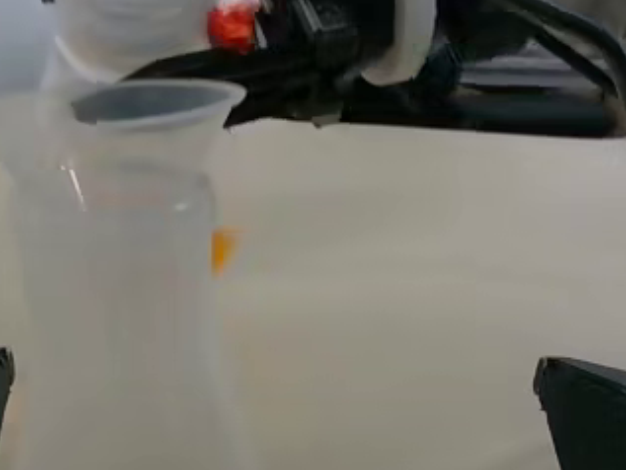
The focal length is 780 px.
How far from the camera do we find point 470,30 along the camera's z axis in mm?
263

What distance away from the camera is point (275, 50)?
242 mm

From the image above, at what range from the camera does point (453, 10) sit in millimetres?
254

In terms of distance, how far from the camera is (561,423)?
0.324 feet

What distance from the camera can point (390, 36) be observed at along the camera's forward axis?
244 mm

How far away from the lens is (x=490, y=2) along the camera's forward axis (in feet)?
0.844

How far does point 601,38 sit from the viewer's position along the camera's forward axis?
0.249m

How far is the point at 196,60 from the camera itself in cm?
24.9
